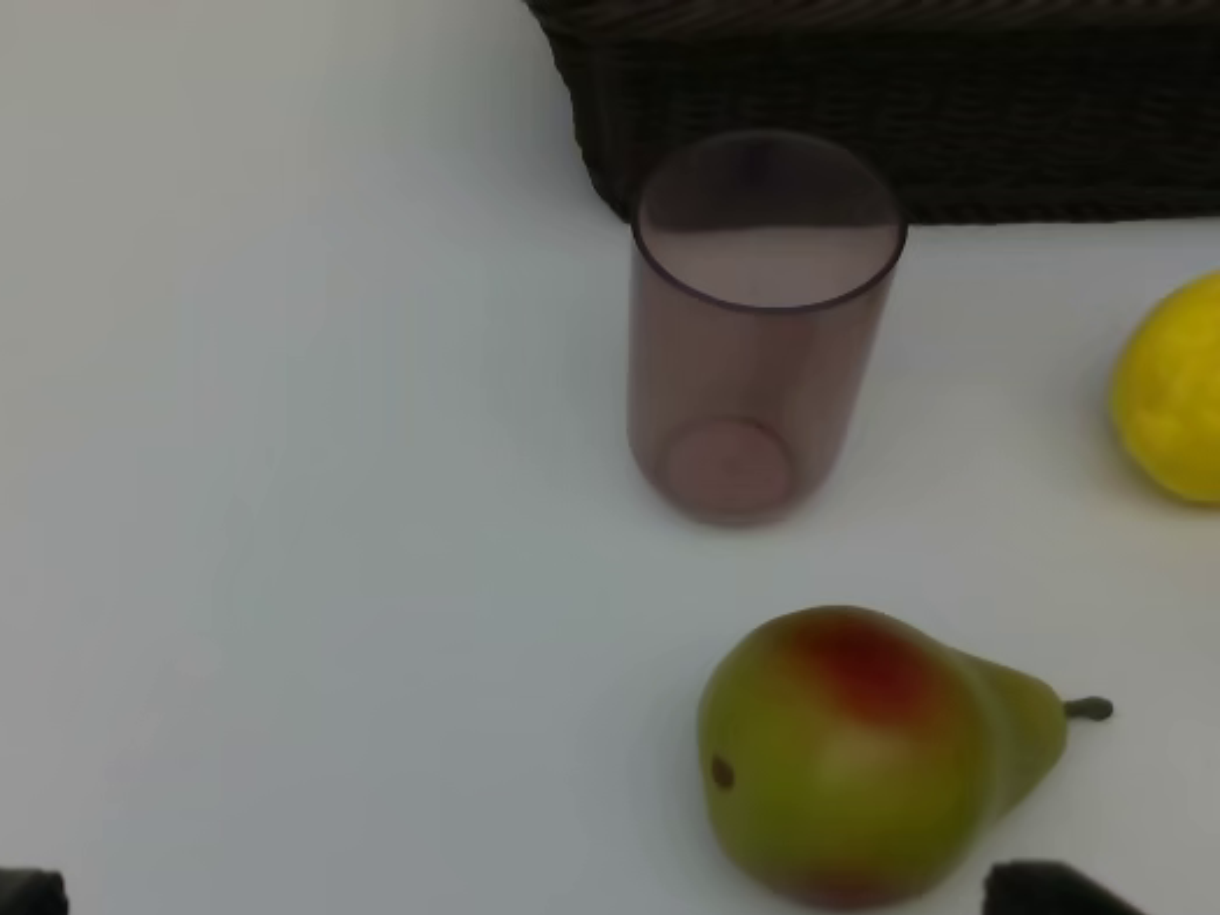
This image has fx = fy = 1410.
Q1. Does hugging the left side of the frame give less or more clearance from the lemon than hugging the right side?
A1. more

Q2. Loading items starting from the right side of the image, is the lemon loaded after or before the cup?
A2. before

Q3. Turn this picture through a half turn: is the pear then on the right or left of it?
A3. left

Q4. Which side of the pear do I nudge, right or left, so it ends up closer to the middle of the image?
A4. right

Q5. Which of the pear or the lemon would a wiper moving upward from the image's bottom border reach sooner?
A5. the pear

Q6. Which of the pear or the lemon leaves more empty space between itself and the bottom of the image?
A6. the lemon

